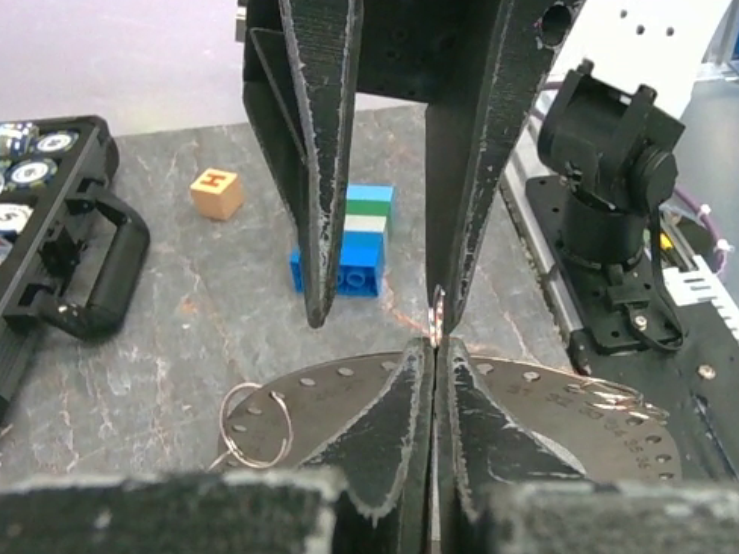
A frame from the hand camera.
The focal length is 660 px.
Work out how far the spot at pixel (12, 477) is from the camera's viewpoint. around 418 mm
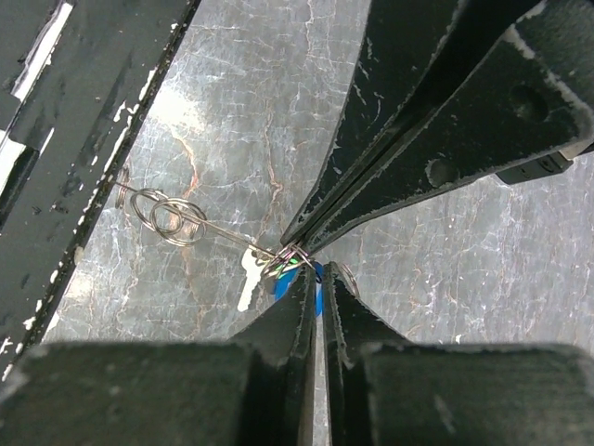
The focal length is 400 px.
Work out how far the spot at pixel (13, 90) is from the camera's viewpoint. around 265 mm
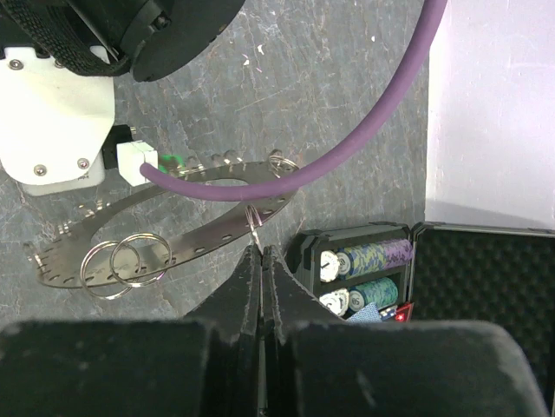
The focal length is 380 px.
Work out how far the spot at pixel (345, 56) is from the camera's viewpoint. around 504 mm
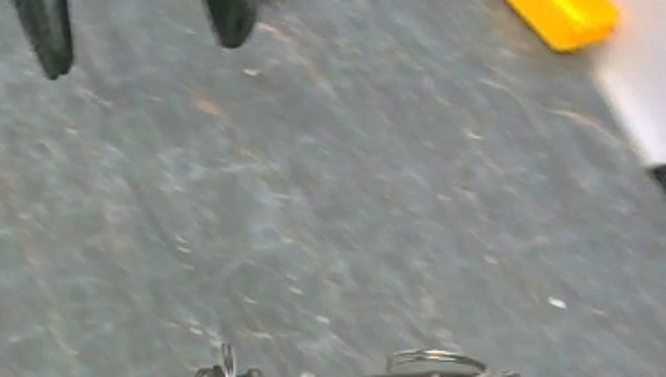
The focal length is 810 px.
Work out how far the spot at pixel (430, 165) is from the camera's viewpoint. around 640 mm
